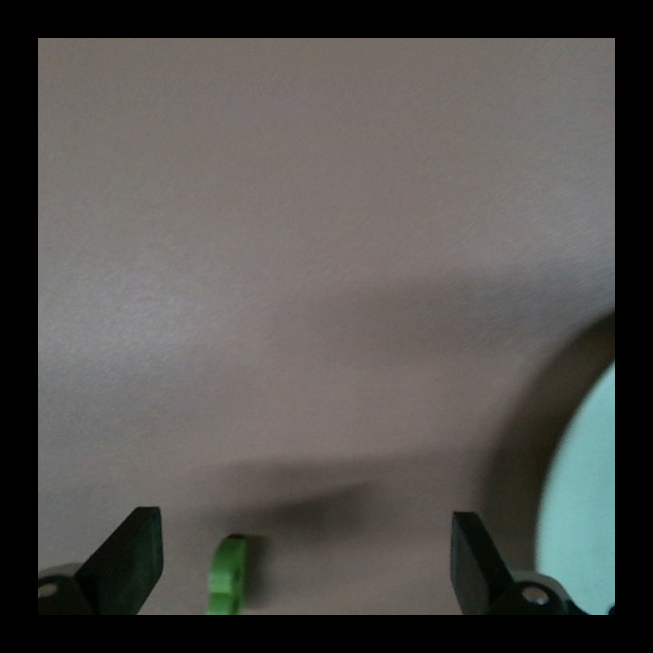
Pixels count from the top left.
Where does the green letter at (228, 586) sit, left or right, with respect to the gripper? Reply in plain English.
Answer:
Left for the green letter at (228, 586).
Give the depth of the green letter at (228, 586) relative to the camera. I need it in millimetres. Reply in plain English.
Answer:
183 mm from the camera.
